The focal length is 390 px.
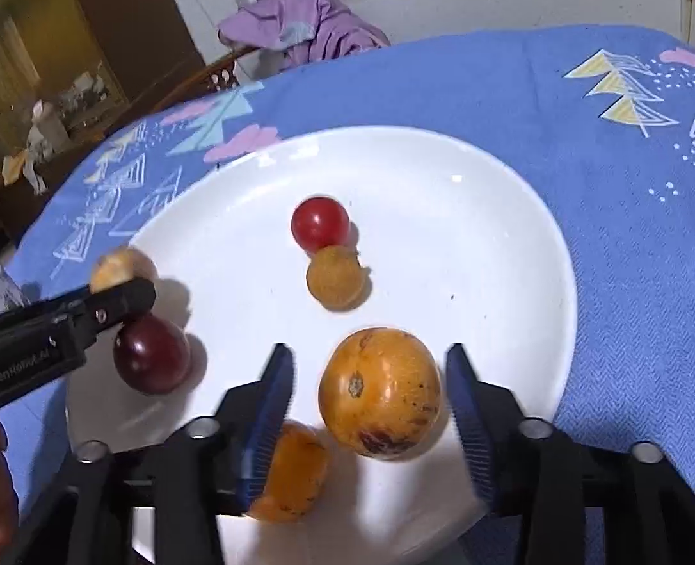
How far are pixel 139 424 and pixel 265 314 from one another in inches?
3.61

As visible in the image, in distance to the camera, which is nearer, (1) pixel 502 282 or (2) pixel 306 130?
(1) pixel 502 282

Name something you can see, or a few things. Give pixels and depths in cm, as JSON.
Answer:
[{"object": "spotted orange fruit", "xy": [379, 394], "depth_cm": 11.2}, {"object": "white plate", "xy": [433, 176], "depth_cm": 20.8}, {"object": "small tan fruit", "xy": [335, 277], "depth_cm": 17.6}, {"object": "red cherry tomato", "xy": [319, 222], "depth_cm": 19.6}, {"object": "dark purple fruit", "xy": [151, 353], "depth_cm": 16.3}]

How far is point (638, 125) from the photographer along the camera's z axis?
0.210 metres

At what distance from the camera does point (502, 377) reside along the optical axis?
0.456ft

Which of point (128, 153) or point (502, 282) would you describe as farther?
point (128, 153)

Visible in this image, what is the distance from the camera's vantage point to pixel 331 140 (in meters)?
0.244

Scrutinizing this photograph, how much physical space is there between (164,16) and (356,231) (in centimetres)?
131.5

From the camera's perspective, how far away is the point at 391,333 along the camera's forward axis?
0.124 m

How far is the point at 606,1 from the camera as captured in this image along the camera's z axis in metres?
0.751

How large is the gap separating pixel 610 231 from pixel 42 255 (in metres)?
0.544

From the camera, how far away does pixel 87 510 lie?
50 mm

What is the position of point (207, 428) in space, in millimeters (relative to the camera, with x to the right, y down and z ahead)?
(-30, 31, 76)

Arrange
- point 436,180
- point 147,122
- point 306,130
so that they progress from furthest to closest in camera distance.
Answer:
1. point 147,122
2. point 306,130
3. point 436,180

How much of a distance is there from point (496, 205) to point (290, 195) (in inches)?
5.23

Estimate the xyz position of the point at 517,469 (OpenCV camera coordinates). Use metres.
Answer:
(0.032, 0.037, 0.065)

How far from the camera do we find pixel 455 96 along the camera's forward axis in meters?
0.292

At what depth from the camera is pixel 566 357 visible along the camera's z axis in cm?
11.1
